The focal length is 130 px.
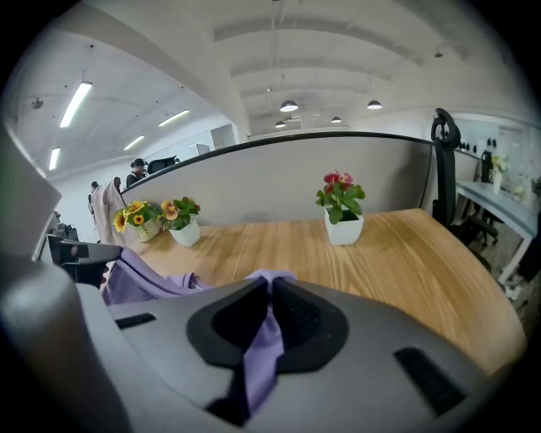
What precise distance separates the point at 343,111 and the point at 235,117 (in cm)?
442.6

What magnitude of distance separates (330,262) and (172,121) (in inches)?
218.95

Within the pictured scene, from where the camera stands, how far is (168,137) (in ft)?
12.027

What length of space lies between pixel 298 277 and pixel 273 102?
228.99 inches

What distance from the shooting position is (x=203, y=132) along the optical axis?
12.732 feet

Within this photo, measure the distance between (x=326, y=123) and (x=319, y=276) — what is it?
6.579 meters

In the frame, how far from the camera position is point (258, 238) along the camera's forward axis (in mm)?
335

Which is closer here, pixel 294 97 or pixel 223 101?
pixel 223 101

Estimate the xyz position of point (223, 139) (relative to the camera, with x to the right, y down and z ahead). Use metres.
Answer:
(-1.770, -2.750, 4.153)

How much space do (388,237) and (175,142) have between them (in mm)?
6136

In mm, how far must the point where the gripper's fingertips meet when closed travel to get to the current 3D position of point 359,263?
201

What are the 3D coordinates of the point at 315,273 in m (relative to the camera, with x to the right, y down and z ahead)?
(0.079, 0.106, 0.209)

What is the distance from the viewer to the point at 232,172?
438 millimetres

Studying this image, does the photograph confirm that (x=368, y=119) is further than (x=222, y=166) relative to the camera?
Yes

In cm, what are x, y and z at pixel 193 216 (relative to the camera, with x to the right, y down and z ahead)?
(-23.0, 0.5, 33.9)

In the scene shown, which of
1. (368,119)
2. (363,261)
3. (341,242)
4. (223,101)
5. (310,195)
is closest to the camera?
(363,261)

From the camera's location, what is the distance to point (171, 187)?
0.446 metres

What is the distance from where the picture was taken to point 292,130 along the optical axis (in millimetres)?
5108

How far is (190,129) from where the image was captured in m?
3.660

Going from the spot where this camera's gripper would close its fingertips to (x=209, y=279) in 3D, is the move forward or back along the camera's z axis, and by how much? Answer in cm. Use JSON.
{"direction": "forward", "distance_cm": 12.4}

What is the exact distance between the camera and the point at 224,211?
1.626 feet

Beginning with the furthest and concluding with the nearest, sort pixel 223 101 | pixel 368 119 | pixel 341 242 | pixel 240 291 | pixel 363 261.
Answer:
pixel 368 119 > pixel 223 101 > pixel 341 242 > pixel 363 261 > pixel 240 291

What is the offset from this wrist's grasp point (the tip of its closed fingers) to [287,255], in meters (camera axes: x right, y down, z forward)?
(0.042, 0.035, 0.154)

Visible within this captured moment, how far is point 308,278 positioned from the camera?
7.98 inches

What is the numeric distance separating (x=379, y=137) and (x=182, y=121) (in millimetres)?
5405

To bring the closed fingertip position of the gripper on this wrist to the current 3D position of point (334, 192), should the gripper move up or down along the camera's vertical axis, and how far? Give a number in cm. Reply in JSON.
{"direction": "up", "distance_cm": 9.5}

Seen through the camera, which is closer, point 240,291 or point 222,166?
point 240,291
